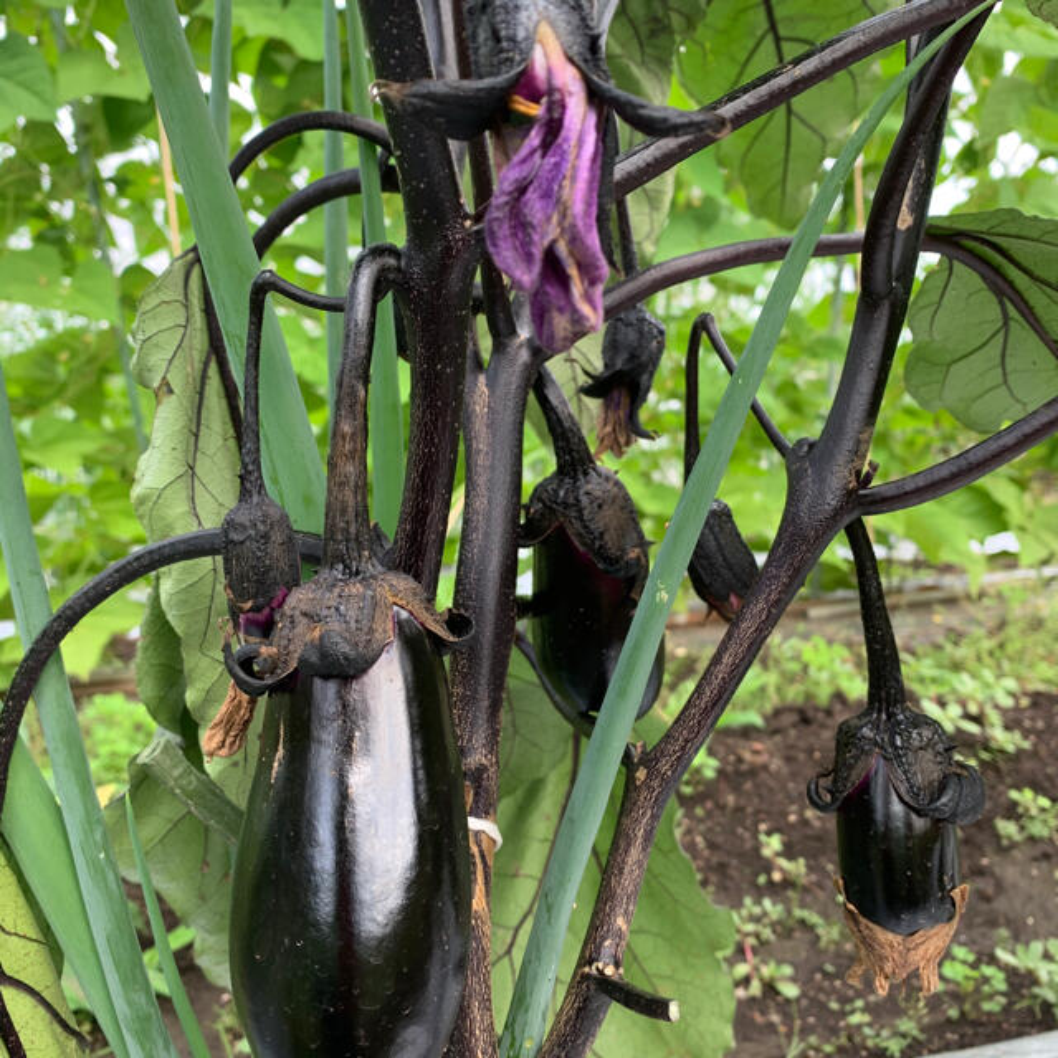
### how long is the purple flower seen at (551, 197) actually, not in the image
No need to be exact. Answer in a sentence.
The estimated length of the purple flower seen at (551, 197) is 2 inches.

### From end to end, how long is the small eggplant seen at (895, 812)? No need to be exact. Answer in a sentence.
The estimated length of the small eggplant seen at (895, 812) is 5 inches.

